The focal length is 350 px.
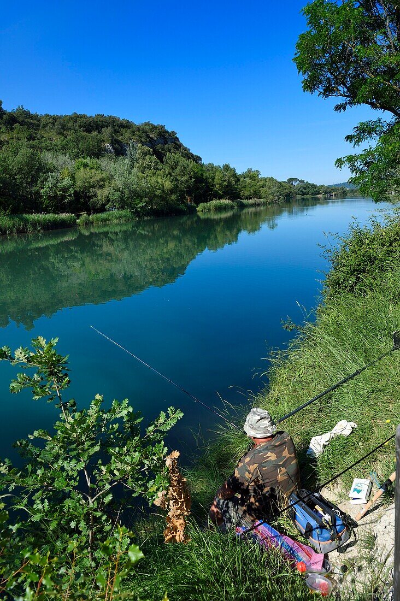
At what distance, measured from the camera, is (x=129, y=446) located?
7.19 ft

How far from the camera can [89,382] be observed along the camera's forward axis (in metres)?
7.14

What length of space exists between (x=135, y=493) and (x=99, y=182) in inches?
1850

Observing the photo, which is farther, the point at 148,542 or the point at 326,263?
the point at 326,263

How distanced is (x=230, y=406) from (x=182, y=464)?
1549 mm

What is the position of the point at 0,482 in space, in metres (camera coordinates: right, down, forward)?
(-1.10, 1.01, 1.95)

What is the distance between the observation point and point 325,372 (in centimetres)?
511

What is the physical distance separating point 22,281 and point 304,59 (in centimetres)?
1480

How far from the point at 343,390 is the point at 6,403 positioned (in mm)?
5905

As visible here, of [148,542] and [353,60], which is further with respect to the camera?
[353,60]

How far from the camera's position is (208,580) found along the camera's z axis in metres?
2.02

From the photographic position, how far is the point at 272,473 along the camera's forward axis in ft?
9.71

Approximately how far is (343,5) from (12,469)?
14653mm

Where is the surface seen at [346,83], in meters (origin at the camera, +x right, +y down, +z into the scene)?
(5.21, -7.74, 12.59)

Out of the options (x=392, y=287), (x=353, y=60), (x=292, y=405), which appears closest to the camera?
(x=292, y=405)

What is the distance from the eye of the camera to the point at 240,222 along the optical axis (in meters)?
41.0

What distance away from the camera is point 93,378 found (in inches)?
287

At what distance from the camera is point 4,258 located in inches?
859

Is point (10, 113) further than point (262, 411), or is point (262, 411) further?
point (10, 113)

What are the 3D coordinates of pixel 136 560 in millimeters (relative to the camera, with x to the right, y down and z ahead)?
(-199, 812, 1104)

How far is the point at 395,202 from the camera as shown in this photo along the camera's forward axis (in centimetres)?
1415

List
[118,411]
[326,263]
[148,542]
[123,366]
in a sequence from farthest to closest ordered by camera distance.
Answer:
[326,263] > [123,366] > [148,542] > [118,411]

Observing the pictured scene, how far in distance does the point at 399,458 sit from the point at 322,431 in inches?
137
